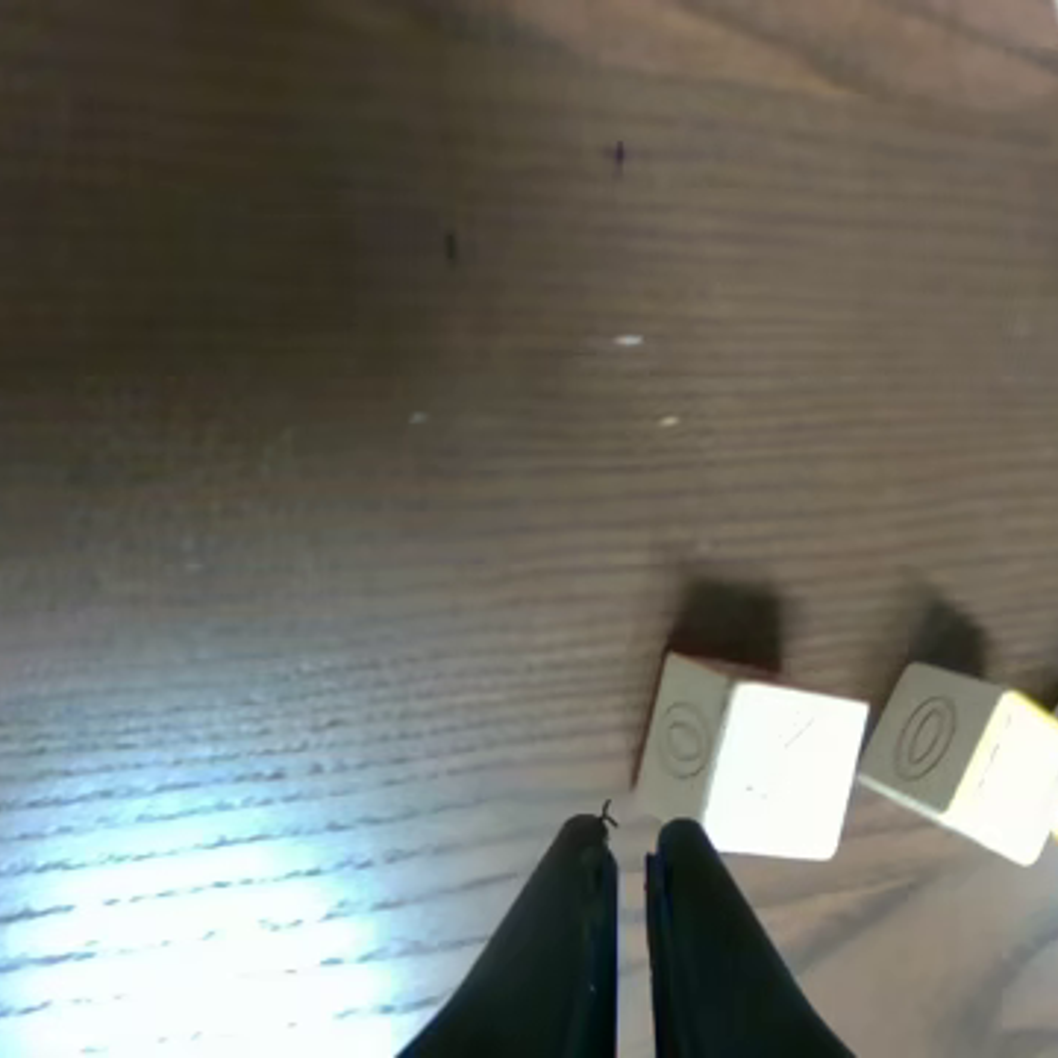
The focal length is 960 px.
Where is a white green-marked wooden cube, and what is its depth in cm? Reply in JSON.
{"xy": [968, 753], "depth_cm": 19.8}
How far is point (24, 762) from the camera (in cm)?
14.8
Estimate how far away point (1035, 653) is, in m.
0.24
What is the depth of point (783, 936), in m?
0.21
